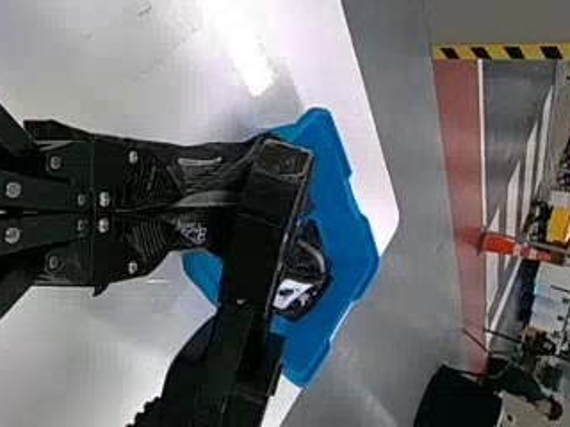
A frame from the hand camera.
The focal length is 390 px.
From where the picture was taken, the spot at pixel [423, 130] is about 2653 millimetres away.
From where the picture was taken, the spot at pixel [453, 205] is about 3501 millimetres away.
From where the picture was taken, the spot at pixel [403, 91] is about 2321 millimetres away.
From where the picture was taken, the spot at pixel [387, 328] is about 2973 millimetres away.
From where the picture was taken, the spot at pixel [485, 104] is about 3540 millimetres away.
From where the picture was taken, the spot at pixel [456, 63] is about 2854 millimetres away.
